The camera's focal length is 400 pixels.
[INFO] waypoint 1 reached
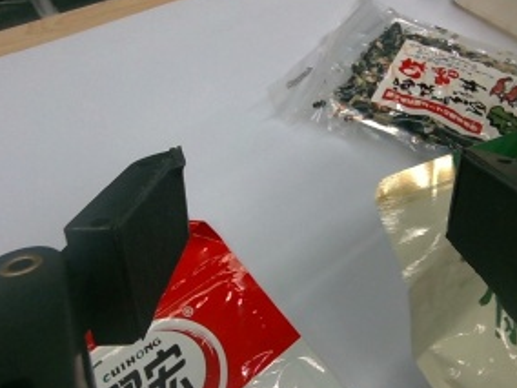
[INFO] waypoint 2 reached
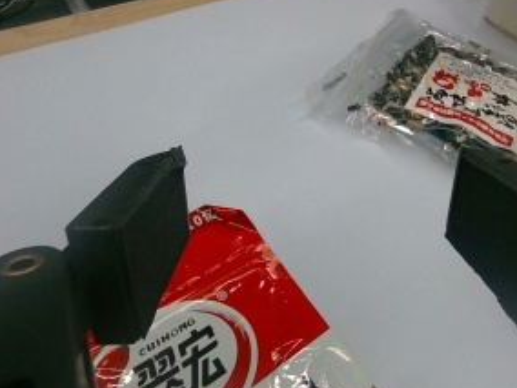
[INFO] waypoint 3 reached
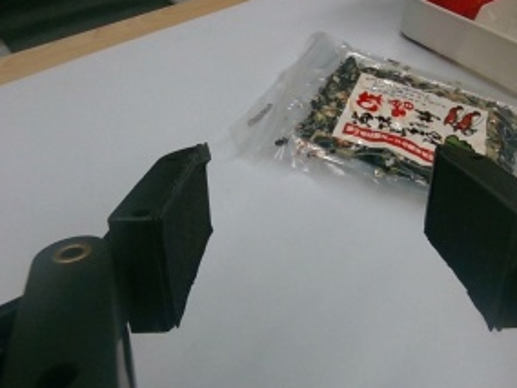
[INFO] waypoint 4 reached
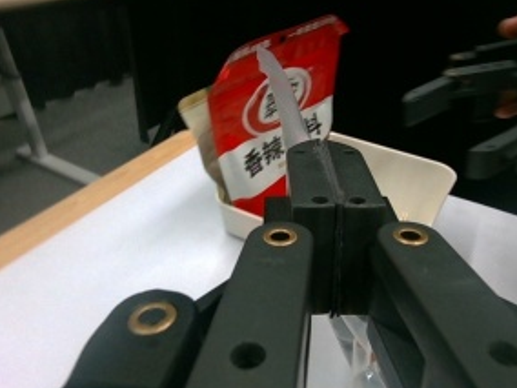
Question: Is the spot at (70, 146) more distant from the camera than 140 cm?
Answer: yes

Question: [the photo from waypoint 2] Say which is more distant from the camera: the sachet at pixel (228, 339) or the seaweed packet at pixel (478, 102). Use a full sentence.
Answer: Out of the sachet at pixel (228, 339) and the seaweed packet at pixel (478, 102), the one further from the camera is the seaweed packet.

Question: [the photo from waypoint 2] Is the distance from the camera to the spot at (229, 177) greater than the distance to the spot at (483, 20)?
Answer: no

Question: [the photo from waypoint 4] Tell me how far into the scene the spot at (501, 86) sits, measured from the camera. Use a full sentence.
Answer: Relative to the camera, the spot at (501, 86) sits at a depth of 27.2 cm.

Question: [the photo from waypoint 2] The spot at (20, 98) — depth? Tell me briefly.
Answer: The spot at (20, 98) sits 31.9 cm from the camera.

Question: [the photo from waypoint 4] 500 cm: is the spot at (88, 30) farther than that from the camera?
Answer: no

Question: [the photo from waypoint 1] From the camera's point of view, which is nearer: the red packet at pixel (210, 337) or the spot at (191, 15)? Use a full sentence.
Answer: Of the red packet at pixel (210, 337) and the spot at (191, 15), the one in front from the camera's view is the red packet at pixel (210, 337).

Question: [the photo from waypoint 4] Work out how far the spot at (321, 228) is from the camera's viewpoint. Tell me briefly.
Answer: The spot at (321, 228) sits 8.8 cm from the camera.

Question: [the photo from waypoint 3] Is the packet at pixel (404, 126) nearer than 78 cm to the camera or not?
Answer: yes

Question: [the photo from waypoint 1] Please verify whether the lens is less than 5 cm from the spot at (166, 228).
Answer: no

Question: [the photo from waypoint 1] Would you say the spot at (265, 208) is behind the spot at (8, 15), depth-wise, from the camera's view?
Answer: no

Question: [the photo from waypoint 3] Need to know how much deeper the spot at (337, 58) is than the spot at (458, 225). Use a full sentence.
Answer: Behind the spot at (458, 225), at a greater camera distance, sits the spot at (337, 58), by 29.1 cm.

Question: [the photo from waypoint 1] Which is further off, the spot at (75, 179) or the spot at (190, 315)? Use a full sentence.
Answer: For the spot at (75, 179) versus the spot at (190, 315), the deeper object is the spot at (75, 179).

